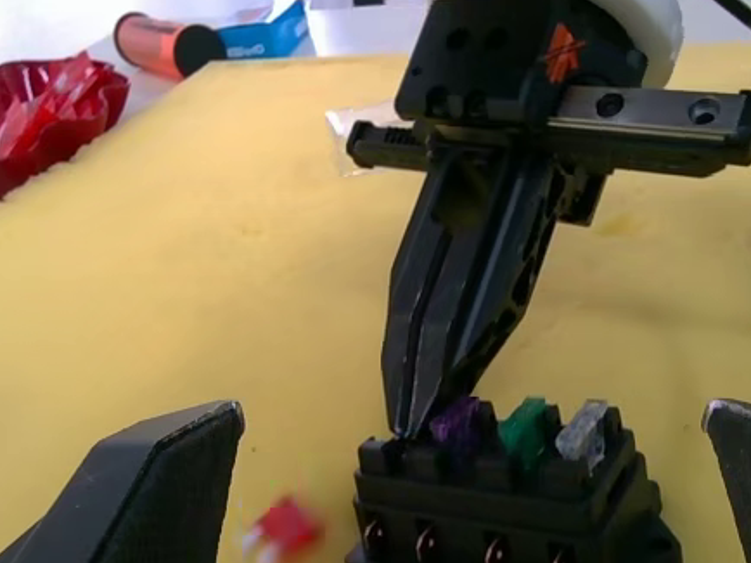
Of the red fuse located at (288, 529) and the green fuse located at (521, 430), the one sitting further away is the red fuse.
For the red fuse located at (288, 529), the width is 1.8 cm.
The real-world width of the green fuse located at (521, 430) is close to 1.0 cm.
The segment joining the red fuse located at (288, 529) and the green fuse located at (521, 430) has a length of 7.0 cm.
